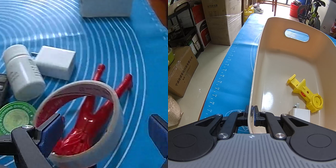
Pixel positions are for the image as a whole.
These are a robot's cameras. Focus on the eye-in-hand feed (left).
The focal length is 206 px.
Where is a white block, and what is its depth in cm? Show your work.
Location: (56, 61)
Opposite edges: (50, 77), (56, 48)
Size in pixels = sqrt((56 - 50)**2 + (77 - 48)**2) = 30 px
Actual size ~ 3.9 cm
Distance from the camera = focal length * actual size / size in pixels = 206 * 3.9 / 30 = 26.8 cm
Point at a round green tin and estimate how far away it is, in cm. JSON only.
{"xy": [15, 117], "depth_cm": 19.1}
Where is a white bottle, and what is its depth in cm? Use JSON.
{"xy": [23, 72], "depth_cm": 20.7}
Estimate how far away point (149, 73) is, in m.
0.28
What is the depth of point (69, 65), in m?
0.25
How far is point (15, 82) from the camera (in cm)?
20.4
